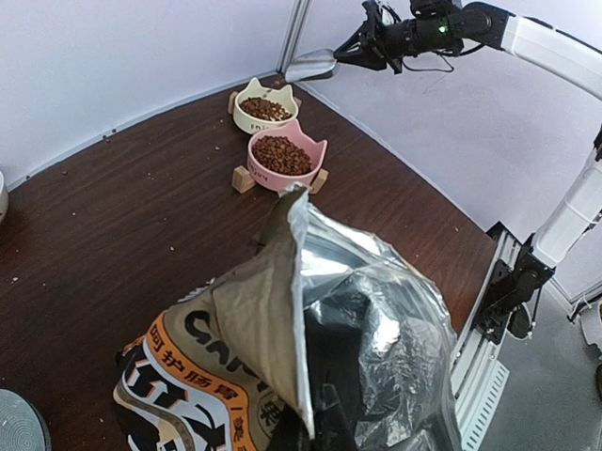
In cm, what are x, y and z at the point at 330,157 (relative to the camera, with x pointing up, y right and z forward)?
(15.7, 4.3, 62.7)

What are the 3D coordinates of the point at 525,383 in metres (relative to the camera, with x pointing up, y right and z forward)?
(-0.274, 0.397, 0.444)

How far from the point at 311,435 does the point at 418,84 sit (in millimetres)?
727

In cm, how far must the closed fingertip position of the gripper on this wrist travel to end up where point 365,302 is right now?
6.3

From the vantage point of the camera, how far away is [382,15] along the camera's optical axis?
0.406 metres

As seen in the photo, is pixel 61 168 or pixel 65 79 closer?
pixel 65 79

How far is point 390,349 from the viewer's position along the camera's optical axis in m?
0.141

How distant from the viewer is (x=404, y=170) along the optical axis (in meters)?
0.676

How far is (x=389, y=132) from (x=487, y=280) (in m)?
0.420

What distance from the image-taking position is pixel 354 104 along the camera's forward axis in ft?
2.500

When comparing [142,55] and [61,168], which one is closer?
[61,168]

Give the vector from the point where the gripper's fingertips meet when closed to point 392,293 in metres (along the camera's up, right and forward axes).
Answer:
(0.022, 0.042, 0.065)

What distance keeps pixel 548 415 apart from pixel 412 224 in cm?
48.0

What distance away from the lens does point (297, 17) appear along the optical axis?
27.01 inches

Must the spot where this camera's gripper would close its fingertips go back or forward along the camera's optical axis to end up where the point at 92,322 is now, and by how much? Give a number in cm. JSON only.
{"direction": "forward", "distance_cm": 23.5}

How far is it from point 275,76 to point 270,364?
2.713 feet

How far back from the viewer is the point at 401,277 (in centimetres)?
16.7

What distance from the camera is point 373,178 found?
627 millimetres

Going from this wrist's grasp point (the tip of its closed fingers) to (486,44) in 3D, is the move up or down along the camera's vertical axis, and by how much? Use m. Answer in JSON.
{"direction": "up", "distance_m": 0.300}

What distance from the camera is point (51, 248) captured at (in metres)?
0.357

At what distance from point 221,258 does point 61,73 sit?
0.418 metres

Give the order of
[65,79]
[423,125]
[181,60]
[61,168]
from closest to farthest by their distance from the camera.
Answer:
1. [65,79]
2. [61,168]
3. [181,60]
4. [423,125]

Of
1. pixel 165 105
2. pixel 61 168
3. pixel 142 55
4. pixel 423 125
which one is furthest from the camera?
pixel 423 125

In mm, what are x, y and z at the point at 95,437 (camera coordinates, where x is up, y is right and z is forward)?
(-233, -245, 254)

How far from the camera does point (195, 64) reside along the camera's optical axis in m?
0.589

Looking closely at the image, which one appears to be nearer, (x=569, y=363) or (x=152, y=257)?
(x=152, y=257)

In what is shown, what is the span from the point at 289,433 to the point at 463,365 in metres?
0.480
